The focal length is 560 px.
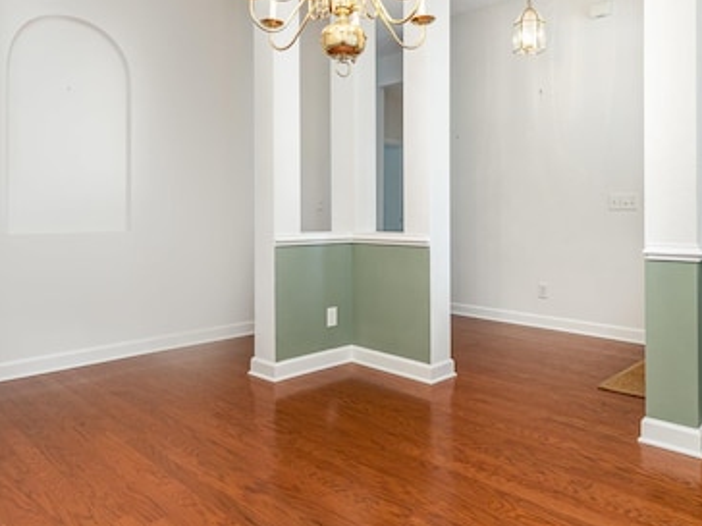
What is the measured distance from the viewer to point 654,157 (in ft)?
8.10

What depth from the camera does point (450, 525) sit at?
196 cm

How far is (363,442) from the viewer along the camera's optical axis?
2.63 metres

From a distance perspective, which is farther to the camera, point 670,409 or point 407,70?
point 407,70

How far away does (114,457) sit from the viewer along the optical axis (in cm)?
248

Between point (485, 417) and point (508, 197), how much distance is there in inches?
108

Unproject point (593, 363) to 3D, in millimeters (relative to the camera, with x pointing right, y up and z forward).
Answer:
(1648, -667, 3880)

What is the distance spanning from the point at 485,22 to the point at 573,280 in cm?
253

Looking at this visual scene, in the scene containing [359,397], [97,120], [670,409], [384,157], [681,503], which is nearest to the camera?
[681,503]

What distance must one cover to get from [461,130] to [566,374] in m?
2.73

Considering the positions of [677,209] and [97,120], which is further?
[97,120]

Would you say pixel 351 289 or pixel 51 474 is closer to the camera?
pixel 51 474

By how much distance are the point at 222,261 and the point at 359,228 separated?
51.9 inches

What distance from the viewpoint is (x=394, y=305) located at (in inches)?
145

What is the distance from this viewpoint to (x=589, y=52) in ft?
14.7

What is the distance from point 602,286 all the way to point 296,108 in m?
2.88

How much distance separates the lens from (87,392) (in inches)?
130

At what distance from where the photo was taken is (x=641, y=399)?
3142 millimetres

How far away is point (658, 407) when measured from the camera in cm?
257

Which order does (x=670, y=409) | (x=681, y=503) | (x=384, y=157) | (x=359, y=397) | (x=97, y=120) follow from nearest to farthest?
(x=681, y=503) < (x=670, y=409) < (x=359, y=397) < (x=97, y=120) < (x=384, y=157)

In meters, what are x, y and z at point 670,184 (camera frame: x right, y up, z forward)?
(1.41, 0.35, 2.44)

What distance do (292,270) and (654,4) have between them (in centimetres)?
243

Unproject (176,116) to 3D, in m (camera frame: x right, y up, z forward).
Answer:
(-1.34, 1.14, 4.22)
